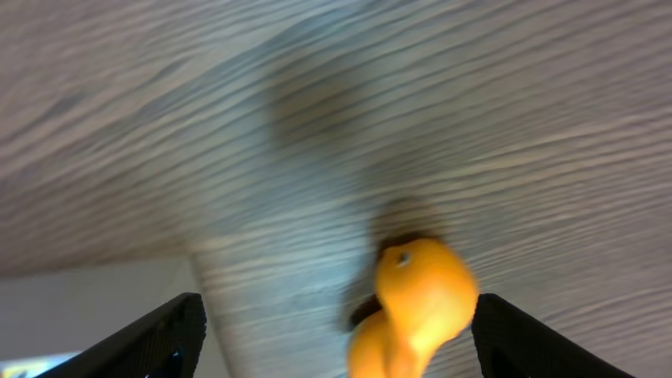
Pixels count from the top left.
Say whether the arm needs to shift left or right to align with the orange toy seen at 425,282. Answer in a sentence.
To line up with the orange toy seen at 425,282, the gripper must shift right.
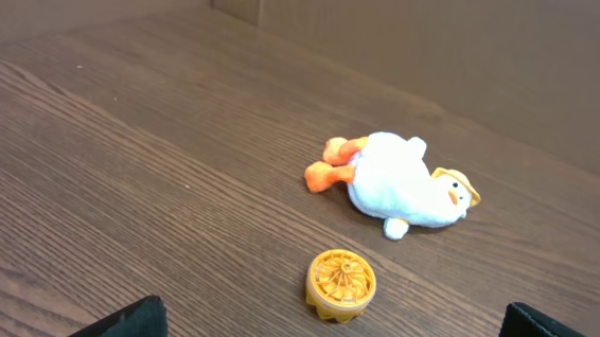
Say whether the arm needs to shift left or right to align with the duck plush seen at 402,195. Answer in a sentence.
To line up with the duck plush seen at 402,195, the gripper must shift right.
